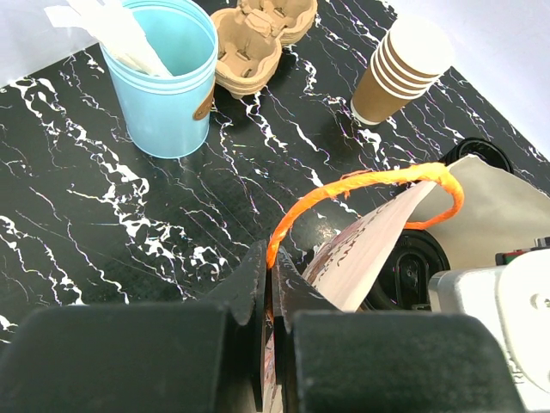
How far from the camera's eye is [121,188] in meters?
0.41

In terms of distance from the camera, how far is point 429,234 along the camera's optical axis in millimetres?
268

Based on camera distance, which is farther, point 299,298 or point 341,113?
point 341,113

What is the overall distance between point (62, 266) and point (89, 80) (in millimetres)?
245

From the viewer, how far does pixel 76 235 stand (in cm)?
38.0

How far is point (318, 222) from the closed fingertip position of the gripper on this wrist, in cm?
31.6

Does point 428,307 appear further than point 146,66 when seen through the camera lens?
No

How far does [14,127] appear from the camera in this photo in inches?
15.68

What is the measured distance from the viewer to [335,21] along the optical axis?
0.58m

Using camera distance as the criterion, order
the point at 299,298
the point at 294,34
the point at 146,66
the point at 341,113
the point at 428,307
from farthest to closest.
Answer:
the point at 341,113
the point at 294,34
the point at 146,66
the point at 428,307
the point at 299,298

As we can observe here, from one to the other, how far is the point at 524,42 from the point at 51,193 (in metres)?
0.75

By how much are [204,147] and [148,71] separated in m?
0.17

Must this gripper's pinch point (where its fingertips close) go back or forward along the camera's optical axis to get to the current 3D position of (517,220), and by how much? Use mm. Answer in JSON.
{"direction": "forward", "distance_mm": 69}

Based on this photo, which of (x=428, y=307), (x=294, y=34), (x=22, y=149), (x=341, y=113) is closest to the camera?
(x=428, y=307)

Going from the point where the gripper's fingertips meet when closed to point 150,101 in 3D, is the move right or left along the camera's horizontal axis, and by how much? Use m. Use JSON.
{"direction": "left", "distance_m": 0.120}

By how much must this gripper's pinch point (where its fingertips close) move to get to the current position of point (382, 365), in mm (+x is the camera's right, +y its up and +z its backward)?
(13, 3, 114)

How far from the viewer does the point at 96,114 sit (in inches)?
16.87

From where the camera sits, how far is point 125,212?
401 millimetres

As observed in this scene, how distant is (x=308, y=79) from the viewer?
0.53 meters

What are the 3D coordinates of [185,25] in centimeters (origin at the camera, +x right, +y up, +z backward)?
(-9.6, 19.3, -34.9)

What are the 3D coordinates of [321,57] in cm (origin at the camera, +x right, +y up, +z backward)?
(7.5, 25.2, -55.1)

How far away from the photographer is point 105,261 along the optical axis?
0.38 m

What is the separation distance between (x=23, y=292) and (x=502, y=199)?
0.45 metres

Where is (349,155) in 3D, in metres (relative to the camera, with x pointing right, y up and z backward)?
(0.110, 0.082, -0.505)

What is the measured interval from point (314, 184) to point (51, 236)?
12.98 inches

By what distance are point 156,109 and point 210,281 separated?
202 mm
